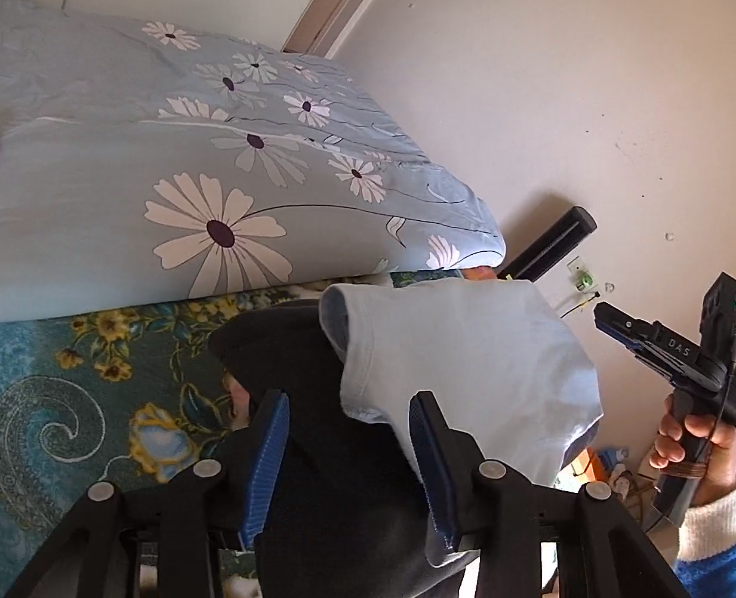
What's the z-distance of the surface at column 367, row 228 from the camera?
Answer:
26.5 inches.
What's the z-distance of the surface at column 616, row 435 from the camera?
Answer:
55.4 inches.
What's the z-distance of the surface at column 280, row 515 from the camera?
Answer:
6.4 inches.
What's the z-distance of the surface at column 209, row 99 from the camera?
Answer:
27.2 inches.
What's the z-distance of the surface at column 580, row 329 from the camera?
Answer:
60.3 inches.
